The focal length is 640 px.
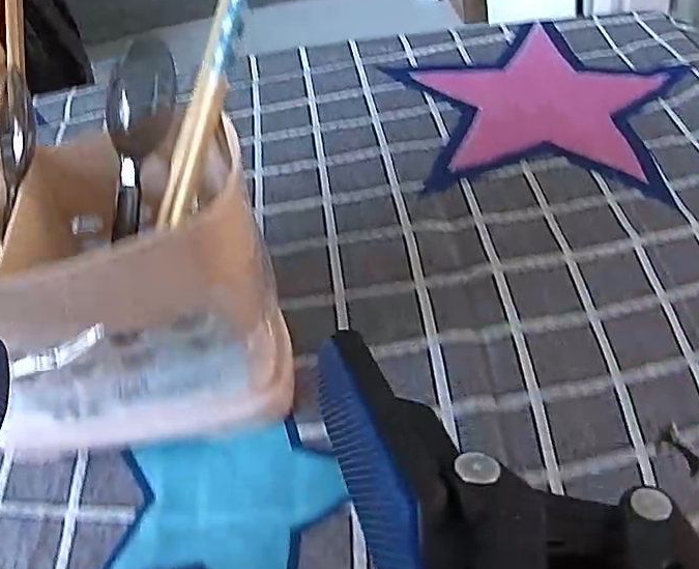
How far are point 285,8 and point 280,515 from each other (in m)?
1.84

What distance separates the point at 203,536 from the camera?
10.09 inches

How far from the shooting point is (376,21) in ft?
5.62

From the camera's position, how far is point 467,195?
14.87 inches

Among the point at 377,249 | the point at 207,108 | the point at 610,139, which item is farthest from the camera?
the point at 610,139

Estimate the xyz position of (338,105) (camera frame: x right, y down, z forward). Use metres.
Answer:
(-0.006, -0.131, 0.461)

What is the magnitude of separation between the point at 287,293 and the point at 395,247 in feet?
0.22

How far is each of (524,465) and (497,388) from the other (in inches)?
1.63

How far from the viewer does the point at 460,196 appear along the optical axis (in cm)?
37.8

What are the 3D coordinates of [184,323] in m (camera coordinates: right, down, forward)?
(-0.060, 0.015, 0.230)

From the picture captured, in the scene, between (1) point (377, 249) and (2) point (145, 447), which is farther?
(1) point (377, 249)

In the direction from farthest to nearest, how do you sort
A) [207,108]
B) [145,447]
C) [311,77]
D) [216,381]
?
[311,77] → [145,447] → [216,381] → [207,108]

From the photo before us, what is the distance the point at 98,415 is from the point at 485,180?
257 mm

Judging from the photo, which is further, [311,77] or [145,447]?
[311,77]

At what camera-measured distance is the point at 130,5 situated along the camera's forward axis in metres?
1.80

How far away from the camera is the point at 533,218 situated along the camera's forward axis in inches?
14.17

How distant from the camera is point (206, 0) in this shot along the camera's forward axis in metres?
1.83

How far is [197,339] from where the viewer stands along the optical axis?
23.9 cm

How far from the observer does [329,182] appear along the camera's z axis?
40.1 centimetres

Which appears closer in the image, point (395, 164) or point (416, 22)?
point (395, 164)

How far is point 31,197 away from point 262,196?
0.18 metres

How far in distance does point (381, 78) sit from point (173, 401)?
31.4 cm

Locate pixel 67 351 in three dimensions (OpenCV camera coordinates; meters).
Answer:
(-0.106, 0.028, 0.227)
